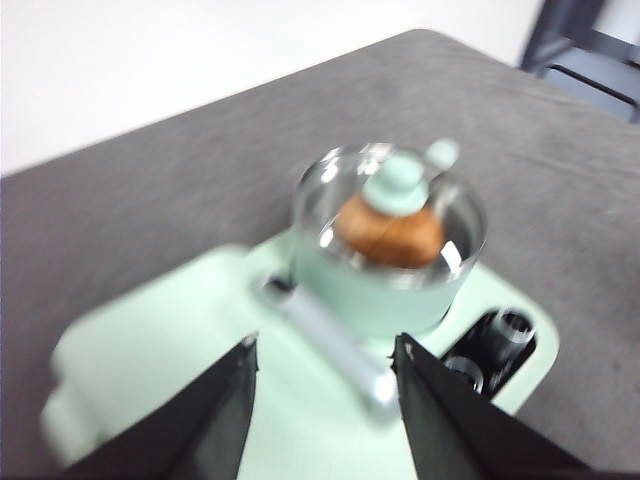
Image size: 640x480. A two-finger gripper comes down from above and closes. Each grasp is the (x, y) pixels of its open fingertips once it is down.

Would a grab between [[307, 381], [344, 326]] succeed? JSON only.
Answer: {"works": true}

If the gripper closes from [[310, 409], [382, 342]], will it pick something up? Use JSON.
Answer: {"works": true}

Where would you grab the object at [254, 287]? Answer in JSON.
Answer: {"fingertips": [[323, 403], [346, 324]]}

